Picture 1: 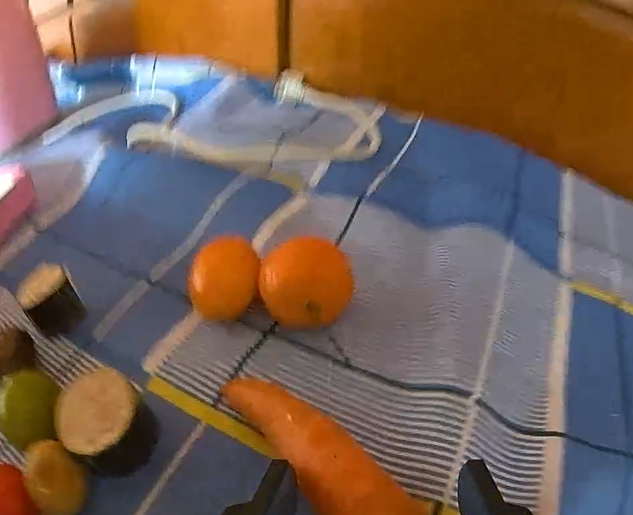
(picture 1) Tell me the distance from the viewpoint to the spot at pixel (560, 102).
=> Approximately 11.9 in.
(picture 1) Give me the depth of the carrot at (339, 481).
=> Approximately 4.2 in.
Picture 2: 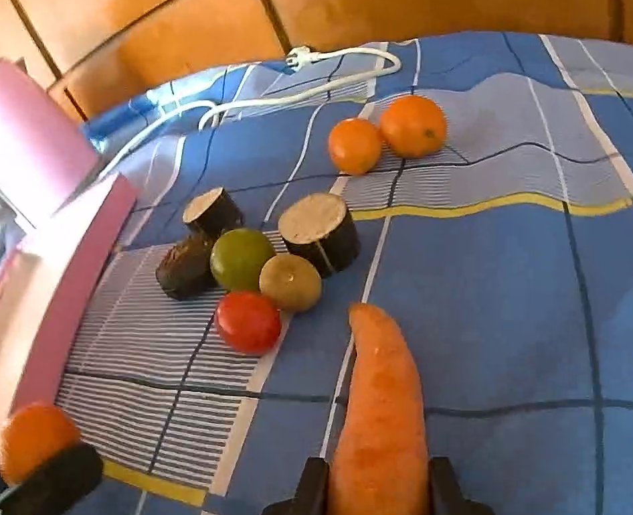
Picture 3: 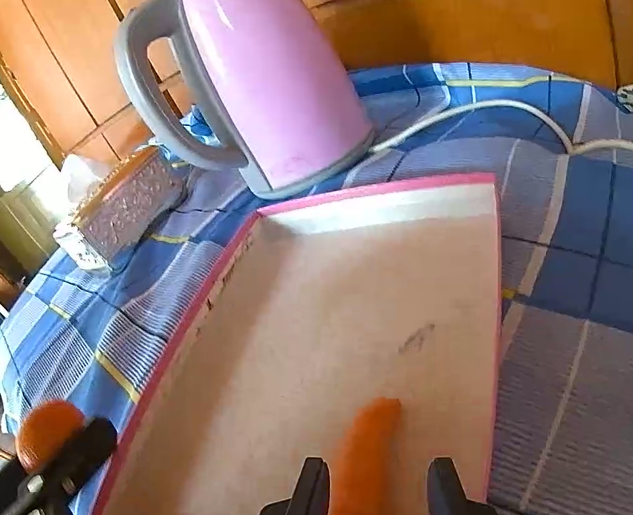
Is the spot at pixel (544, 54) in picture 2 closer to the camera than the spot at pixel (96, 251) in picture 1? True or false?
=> False.
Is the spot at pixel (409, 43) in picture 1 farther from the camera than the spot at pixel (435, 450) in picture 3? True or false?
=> True.
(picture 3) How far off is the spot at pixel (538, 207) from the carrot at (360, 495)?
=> Approximately 8.4 in.
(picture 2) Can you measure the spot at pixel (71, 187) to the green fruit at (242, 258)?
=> Approximately 15.5 in.
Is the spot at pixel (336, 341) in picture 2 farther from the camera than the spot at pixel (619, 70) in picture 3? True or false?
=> False.
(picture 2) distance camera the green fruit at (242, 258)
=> Approximately 7.6 in.
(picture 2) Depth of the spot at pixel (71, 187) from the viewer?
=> Approximately 17.9 in.
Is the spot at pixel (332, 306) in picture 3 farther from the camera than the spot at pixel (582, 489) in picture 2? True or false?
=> True.
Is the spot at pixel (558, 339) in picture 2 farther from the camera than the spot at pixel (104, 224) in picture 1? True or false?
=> False.
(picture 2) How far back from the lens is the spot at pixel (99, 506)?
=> Approximately 5.7 in.
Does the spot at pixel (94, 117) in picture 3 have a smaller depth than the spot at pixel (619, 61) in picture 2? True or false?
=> False.
